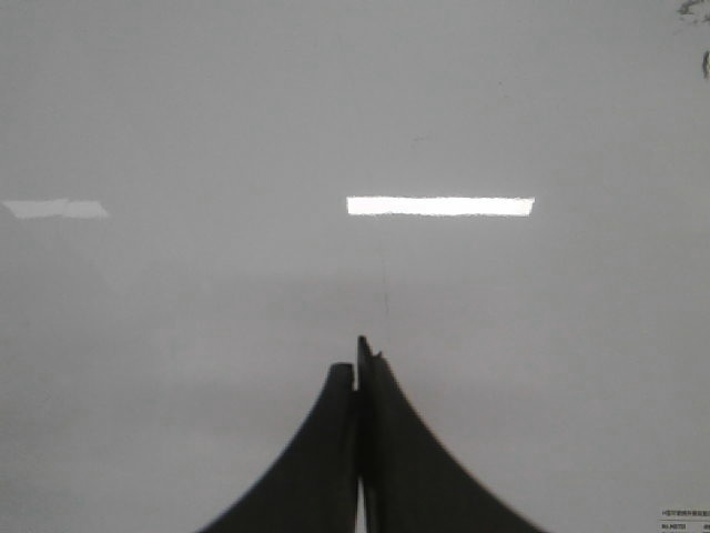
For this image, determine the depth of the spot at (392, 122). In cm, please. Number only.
31.2

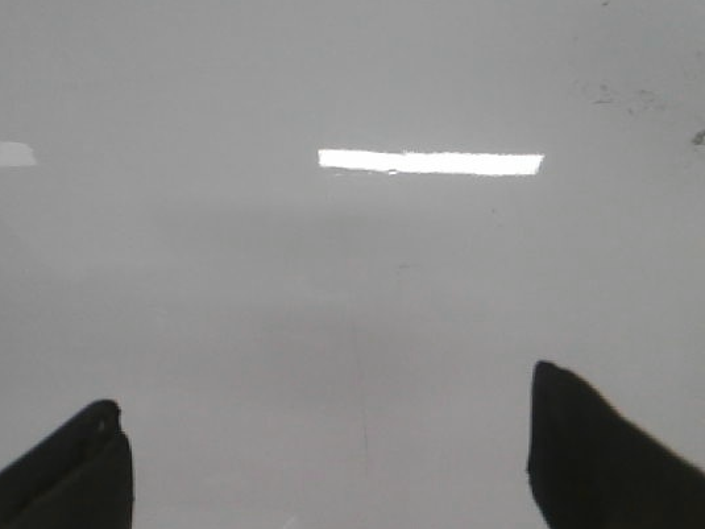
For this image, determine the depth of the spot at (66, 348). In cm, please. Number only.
36.5

